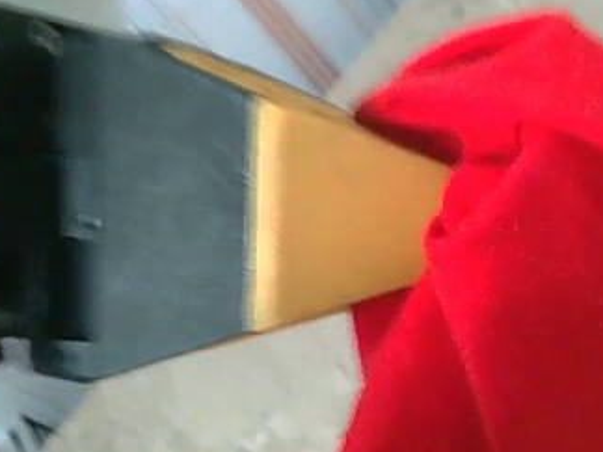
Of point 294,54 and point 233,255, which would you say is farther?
point 294,54

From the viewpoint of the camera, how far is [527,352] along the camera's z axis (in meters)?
0.107

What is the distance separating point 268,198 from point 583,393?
0.057 m

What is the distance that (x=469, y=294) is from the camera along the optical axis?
0.107m

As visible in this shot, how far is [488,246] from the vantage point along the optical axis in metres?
0.108

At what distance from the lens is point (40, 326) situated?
0.139 meters

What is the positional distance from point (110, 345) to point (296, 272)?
0.126 feet

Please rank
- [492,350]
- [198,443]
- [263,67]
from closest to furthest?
[492,350] < [198,443] < [263,67]

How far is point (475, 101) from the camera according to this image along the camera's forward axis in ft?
0.371

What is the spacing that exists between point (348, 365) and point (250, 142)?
16.99 inches

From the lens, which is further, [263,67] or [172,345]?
[263,67]

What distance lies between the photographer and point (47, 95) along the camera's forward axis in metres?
0.136

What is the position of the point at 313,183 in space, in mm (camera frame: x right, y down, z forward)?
(2, -6, 113)

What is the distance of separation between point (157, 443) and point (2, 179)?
0.518 m

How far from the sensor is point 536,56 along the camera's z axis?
11.0 cm

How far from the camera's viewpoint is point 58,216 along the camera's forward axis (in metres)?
0.138

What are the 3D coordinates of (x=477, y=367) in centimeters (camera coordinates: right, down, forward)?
(2.6, 2.1, 10.6)

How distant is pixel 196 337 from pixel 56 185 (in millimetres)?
41

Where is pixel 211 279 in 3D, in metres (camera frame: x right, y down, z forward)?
(-0.014, 0.009, 0.118)

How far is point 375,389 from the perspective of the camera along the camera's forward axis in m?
0.113

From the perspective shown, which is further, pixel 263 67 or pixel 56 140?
pixel 263 67

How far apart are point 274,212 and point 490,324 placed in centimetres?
3.6

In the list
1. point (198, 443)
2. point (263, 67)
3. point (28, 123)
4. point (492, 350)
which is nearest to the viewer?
point (492, 350)
